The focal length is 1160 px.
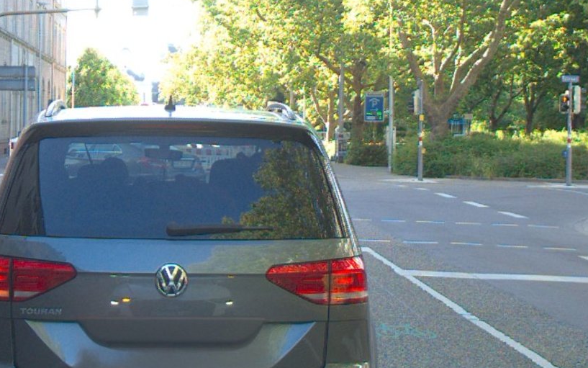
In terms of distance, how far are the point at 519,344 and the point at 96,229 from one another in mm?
5283

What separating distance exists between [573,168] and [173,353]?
3847 cm

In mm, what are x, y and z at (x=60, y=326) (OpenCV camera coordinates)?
(-886, 515, 4371)

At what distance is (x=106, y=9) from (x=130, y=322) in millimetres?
36347

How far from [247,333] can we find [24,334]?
33.9 inches

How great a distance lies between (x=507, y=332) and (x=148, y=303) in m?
5.73

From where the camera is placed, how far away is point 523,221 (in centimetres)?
2210

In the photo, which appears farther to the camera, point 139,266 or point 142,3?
point 142,3

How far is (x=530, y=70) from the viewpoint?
63.7 m

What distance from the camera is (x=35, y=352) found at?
433cm

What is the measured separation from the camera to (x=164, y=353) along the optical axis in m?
4.28

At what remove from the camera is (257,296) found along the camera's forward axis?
4407 millimetres

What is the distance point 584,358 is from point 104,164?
5.09 metres

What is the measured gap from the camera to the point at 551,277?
1359 cm

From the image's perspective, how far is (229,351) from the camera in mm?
4372

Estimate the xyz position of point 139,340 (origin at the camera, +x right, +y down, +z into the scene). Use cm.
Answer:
(-58, 56, 434)

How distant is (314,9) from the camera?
57690 mm

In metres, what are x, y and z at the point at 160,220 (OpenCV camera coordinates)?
(-0.51, 0.13, 4.45)

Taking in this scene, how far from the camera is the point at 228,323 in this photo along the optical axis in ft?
14.4
